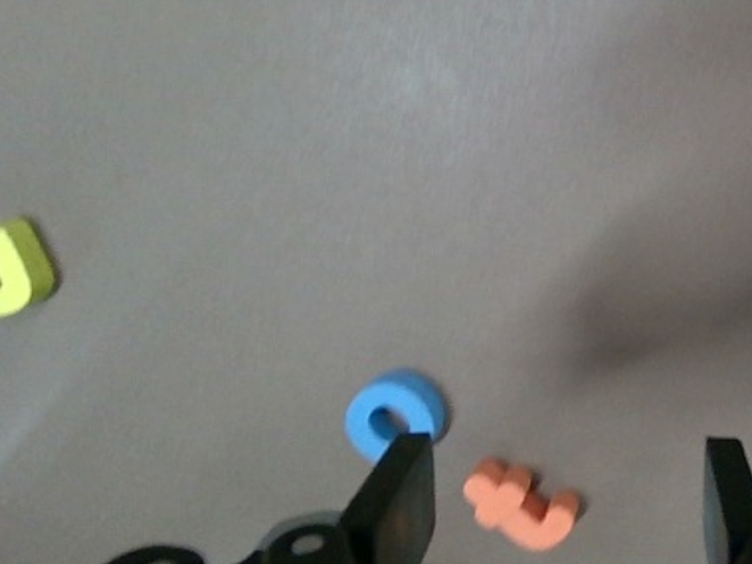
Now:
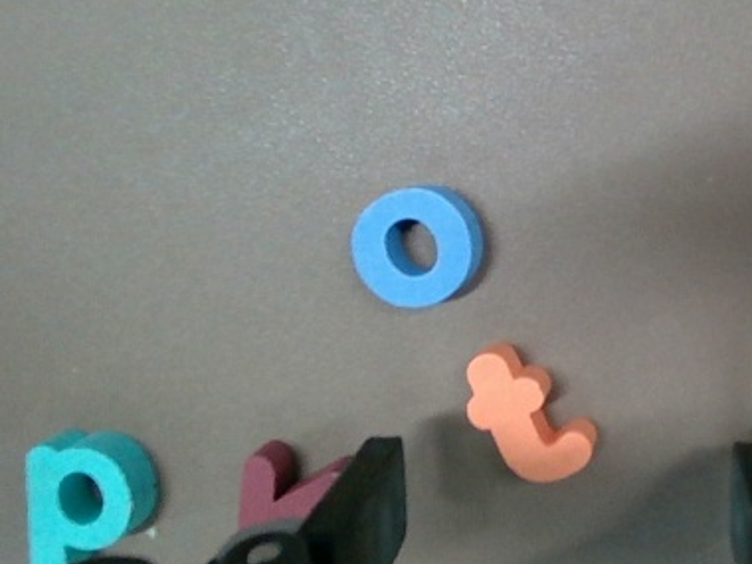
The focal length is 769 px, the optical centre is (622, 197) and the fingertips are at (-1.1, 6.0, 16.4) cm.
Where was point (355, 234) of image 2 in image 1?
[349, 430]
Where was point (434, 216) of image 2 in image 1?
[400, 400]
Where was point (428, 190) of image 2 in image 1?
[392, 382]
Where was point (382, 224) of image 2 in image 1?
[364, 414]
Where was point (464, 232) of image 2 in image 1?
[423, 406]
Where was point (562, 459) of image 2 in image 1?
[554, 531]
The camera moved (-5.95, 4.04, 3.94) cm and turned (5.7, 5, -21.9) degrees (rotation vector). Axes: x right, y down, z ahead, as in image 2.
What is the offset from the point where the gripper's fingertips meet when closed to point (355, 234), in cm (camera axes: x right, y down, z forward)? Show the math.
Same point in image 1: (349, 430)
Lens distortion: small
Corrected for the turn = (349, 430) rotated by (-5.7, -5, 21.9) degrees = (175, 384)
Shift in x = 175 − 355 = -180 px
Pixels from centre = 175 − 622 = -447 px
Depth = (focal length × move right − pixels from centre × move ahead) ÷ shift = (769 × (-5.95) − (-447) × 3.94) ÷ (-180) = (-4575.55 − (-1761.18)) ÷ (-180) = -2814.37 ÷ (-180) = 15.6 cm
Right of the camera = (x − centre x) × depth ÷ focal length = (355 − 622) × 15.6 ÷ 769 = -5.4 cm
Down from the camera = (y − centre y) × depth ÷ focal length = (234 − 197) × 15.6 ÷ 769 = 0.8 cm
Offset = (right, down, depth) − fingertips = (-5.4, 0.8, 15.6) − (-1.1, 6.0, 16.4) = (-4.3, -5.2, -0.8) cm
Between the fingers? no
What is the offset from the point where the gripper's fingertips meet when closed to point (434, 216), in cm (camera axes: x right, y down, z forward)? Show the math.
Same point in image 1: (400, 400)
Lens distortion: small
Corrected for the turn = (400, 400) rotated by (-5.7, -5, 21.9) degrees = (241, 373)
Shift in x = 241 − 434 = -193 px
Pixels from centre = 241 − 622 = -381 px
Depth = (focal length × move right − pixels from centre × move ahead) ÷ shift = (769 × (-5.95) − (-381) × 3.94) ÷ (-193) = (-4575.55 − (-1501.14)) ÷ (-193) = -3074.41 ÷ (-193) = 15.9 cm
Right of the camera = (x − centre x) × depth ÷ focal length = (434 − 622) × 15.9 ÷ 769 = -3.9 cm
Down from the camera = (y − centre y) × depth ÷ focal length = (216 − 197) × 15.9 ÷ 769 = 0.4 cm
Offset = (right, down, depth) − fingertips = (-3.9, 0.4, 15.9) − (-1.1, 6.0, 16.4) = (-2.8, -5.6, -0.5) cm
Between the fingers? no
